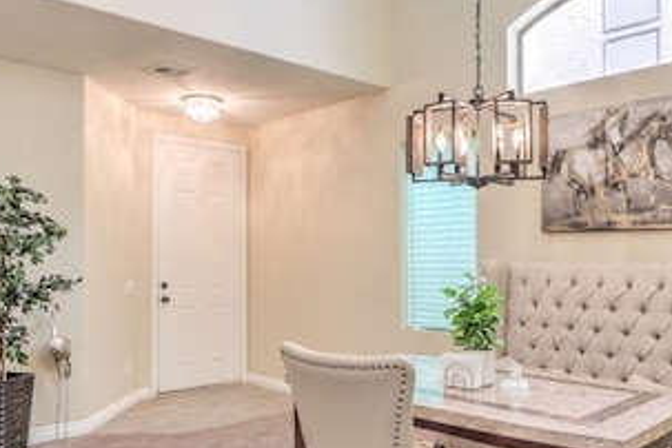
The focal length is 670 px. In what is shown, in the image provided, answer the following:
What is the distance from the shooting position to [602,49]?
4.29 meters

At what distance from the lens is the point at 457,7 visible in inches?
199

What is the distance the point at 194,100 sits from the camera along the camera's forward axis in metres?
5.57

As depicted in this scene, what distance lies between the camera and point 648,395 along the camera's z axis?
260 centimetres

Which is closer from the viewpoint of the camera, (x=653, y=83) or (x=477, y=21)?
(x=653, y=83)

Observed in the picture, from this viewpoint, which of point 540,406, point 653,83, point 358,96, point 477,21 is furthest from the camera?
point 358,96

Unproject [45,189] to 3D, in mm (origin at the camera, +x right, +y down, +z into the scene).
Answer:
(-2012, -223, 4673)

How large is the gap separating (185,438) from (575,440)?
3.30 meters

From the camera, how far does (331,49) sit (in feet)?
16.9

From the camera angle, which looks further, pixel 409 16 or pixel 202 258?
pixel 202 258

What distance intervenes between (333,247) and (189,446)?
2211 mm

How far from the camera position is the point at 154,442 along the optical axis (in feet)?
14.7

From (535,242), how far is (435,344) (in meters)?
1.14

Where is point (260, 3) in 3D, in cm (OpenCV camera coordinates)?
(-51, -146, 474)

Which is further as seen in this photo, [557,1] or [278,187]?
[278,187]

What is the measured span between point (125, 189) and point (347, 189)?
1859 millimetres

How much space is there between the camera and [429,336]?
16.7ft

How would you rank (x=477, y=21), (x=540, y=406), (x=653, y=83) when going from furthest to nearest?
(x=477, y=21) > (x=653, y=83) > (x=540, y=406)

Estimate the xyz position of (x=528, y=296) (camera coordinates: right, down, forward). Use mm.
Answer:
(1168, 450, 4101)

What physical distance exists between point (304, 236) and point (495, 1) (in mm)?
2531

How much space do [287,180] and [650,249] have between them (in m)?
3.44

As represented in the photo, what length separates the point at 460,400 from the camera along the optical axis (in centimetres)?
244

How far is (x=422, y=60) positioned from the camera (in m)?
5.26
